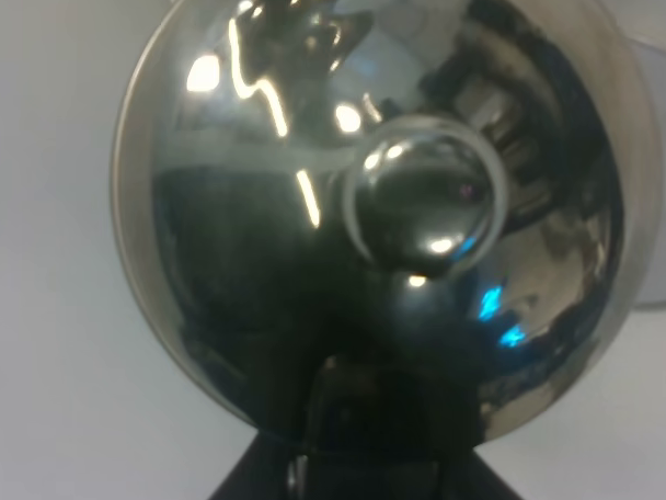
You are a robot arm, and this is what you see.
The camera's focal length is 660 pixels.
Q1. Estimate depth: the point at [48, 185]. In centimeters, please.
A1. 29.1 centimeters.

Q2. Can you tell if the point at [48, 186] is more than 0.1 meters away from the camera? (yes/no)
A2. Yes.

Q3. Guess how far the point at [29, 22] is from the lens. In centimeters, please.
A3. 27.1 centimeters.

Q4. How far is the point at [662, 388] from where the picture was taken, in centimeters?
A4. 25.4 centimeters.

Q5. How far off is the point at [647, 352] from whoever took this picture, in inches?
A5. 9.7 inches.

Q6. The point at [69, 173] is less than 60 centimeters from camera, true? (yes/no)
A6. Yes.

